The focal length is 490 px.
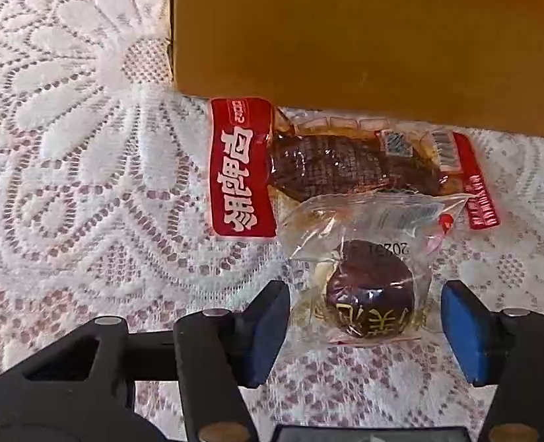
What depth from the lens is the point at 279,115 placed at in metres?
0.217

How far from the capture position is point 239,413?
7.2 centimetres

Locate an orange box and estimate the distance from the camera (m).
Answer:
(435,32), 0.182 m

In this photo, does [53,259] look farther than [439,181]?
No

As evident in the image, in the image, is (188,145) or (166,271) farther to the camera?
(188,145)

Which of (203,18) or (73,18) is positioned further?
(73,18)

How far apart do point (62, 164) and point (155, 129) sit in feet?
0.151

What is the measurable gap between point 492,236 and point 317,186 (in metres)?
0.087

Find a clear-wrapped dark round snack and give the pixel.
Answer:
[369,296]

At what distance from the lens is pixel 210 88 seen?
0.722 ft

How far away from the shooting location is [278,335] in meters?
0.125

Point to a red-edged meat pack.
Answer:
[342,164]

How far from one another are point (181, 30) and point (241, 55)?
2.8cm

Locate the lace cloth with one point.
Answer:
(6, 65)

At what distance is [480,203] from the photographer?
21.3cm

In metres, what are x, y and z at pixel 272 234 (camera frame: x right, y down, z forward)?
(0.000, 0.005, 0.194)

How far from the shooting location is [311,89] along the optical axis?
0.219 metres

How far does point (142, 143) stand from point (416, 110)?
0.132m

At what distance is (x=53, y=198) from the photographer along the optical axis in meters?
0.197

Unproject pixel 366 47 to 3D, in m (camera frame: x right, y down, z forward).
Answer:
(0.038, -0.072, 0.194)

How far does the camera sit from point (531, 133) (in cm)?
24.4
